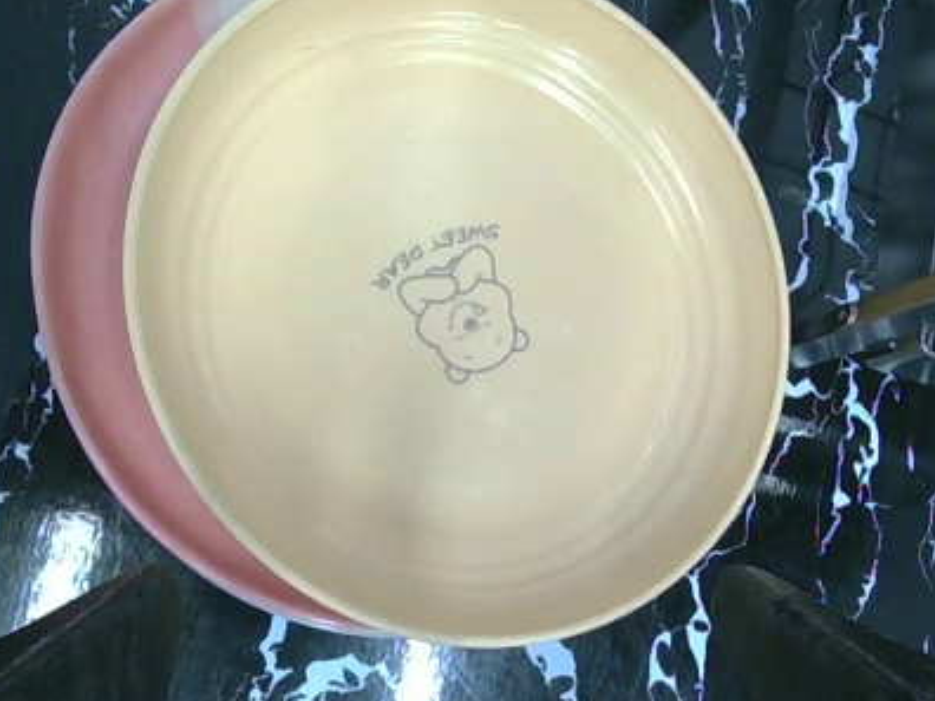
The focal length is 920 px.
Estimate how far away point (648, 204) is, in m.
0.30
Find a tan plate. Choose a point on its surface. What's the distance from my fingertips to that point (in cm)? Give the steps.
Where the fingertips would meet: at (454, 593), depth: about 14.9 cm
Tan plate: at (459, 305), depth: about 28.2 cm
Forward = object depth - fingertip depth = 28.2 - 14.9 = 13.3 cm
Right of the fingertips: about 0.0 cm
Down from the fingertips: about -7.1 cm
Distance = sqrt(forward^2 + right^2 + down^2) = sqrt(13.3^2 + 0.0^2 + (-7.1)^2) = 15.1 cm
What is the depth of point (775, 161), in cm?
38.3
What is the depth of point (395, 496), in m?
0.27
